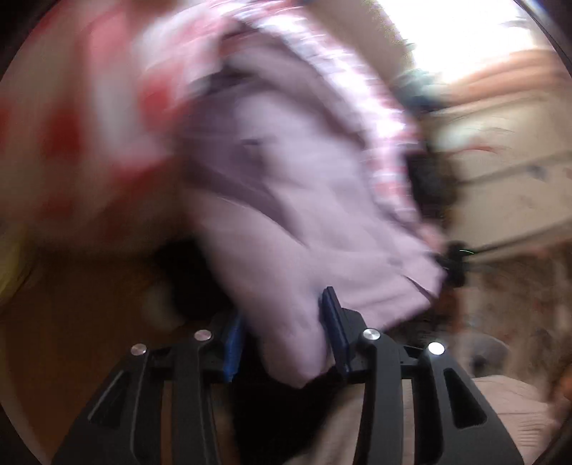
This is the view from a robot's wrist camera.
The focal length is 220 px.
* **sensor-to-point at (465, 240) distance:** 132 cm.
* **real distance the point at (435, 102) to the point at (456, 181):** 63 cm.
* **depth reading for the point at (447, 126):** 143 cm.
